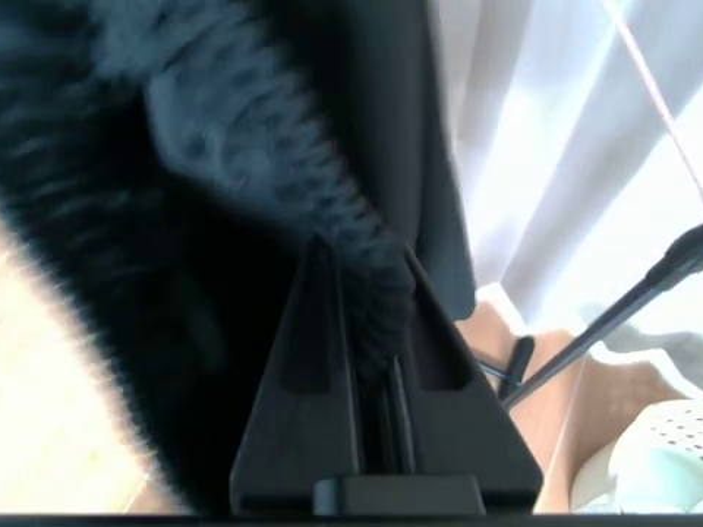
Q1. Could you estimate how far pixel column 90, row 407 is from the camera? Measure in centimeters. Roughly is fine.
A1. 125 cm

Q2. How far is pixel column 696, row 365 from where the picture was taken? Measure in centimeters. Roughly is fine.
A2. 115 cm

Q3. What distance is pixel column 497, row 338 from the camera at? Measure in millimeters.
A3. 1281 mm

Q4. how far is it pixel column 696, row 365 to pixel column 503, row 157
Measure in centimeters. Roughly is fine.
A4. 75 cm

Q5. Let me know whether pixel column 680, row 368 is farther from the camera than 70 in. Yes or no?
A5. no

